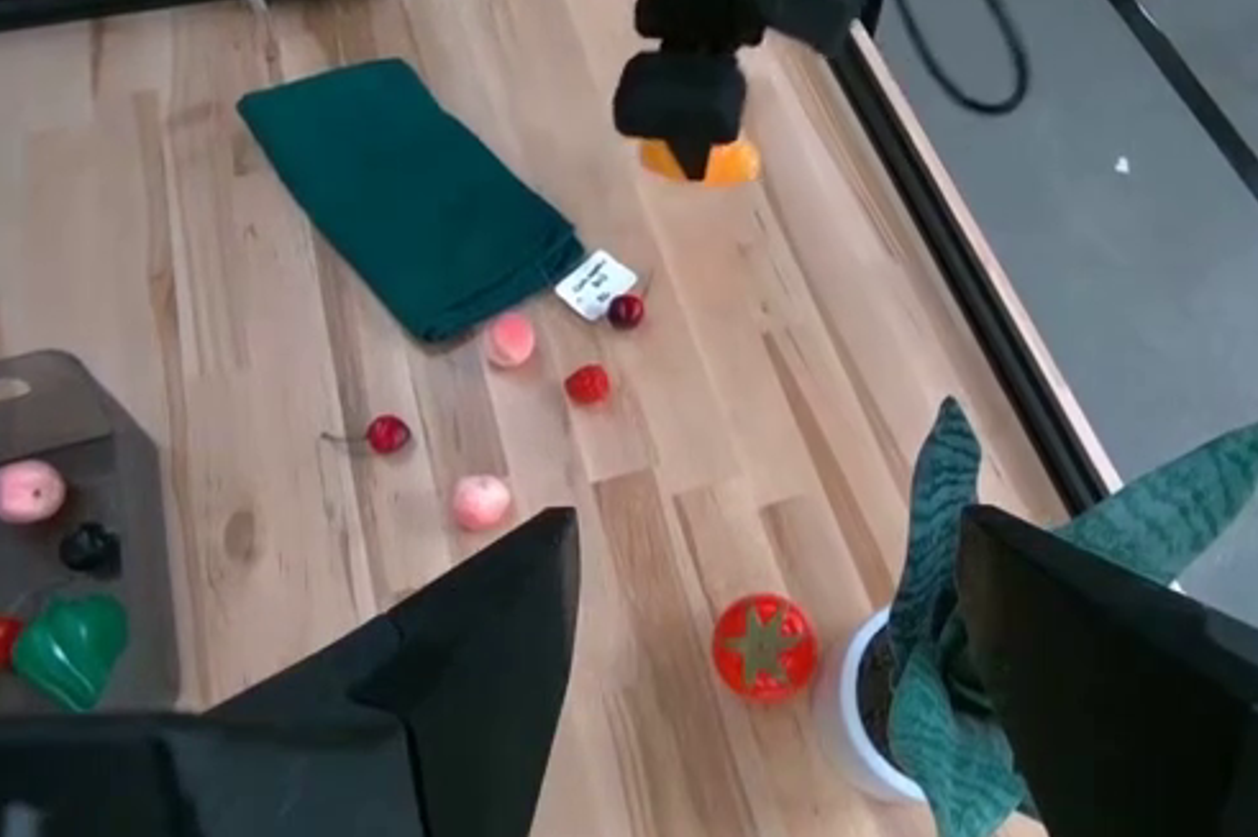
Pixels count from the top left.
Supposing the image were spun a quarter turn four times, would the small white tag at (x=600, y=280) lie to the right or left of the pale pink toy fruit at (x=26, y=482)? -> right
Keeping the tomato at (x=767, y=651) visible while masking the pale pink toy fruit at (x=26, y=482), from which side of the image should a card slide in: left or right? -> left
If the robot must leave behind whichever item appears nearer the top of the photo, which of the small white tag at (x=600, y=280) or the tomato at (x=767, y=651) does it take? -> the tomato
